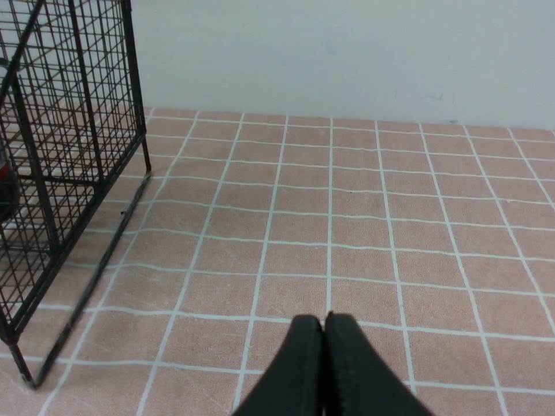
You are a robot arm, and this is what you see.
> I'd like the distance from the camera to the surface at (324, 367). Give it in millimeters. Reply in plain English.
Close to 93 mm.
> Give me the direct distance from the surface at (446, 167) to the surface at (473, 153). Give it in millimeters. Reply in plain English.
Straight line: 48 mm.
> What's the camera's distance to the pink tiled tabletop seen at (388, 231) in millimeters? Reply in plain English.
About 425 mm.
